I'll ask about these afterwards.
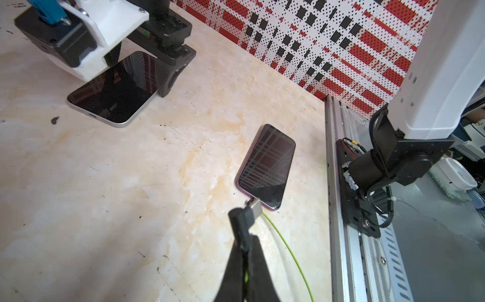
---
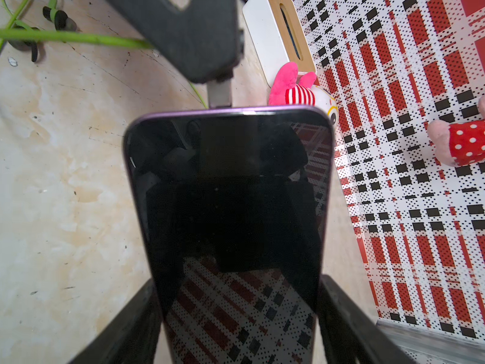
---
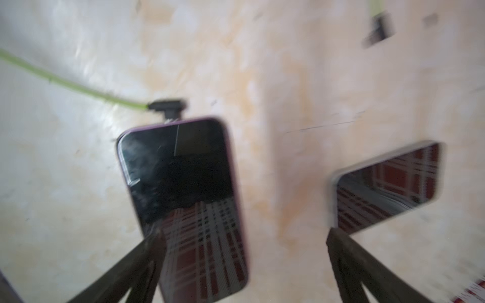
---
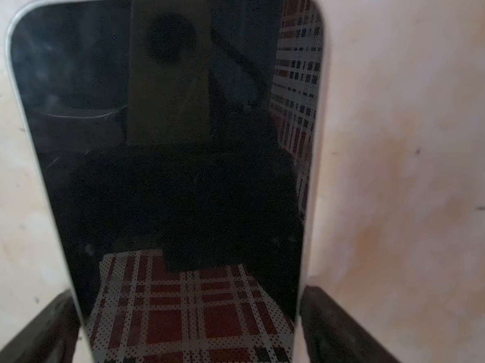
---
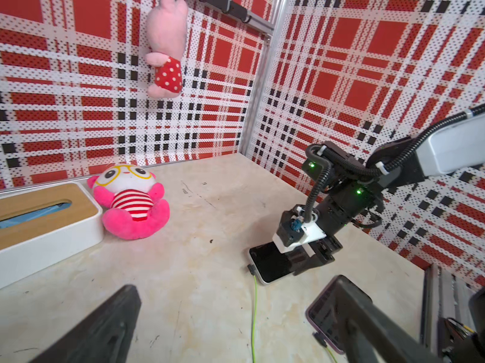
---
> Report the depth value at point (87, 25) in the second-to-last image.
around 2.3 inches
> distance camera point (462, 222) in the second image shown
around 18.1 inches
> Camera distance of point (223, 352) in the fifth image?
around 11.1 inches
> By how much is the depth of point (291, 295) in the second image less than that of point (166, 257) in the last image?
11.5 inches
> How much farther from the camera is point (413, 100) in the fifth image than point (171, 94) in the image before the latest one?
19.1 inches
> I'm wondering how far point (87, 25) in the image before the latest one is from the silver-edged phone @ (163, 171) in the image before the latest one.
around 1.6 inches
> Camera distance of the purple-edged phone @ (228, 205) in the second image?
around 3.1 inches
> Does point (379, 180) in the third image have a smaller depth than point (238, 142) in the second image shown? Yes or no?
no
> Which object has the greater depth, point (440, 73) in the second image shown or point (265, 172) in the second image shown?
point (440, 73) in the second image shown
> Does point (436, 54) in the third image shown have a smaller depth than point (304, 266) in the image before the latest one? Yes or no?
no
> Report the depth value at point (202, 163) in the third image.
around 5.2 inches
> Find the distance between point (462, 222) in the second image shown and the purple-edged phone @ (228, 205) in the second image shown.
around 24.6 inches
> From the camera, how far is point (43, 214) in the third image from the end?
around 4.4 inches
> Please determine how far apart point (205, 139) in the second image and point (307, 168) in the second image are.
around 1.5 inches
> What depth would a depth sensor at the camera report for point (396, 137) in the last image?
around 23.4 inches
